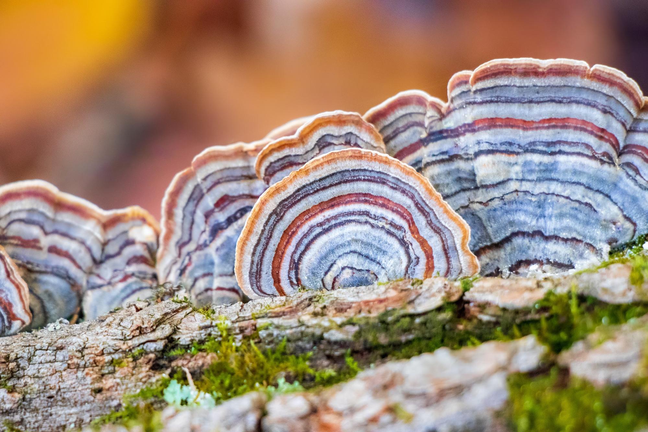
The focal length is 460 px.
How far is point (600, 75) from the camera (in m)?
0.076
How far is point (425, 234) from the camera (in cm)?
7.3
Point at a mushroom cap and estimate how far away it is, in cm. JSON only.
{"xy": [350, 228], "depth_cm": 7.5}
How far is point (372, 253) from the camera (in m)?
0.076
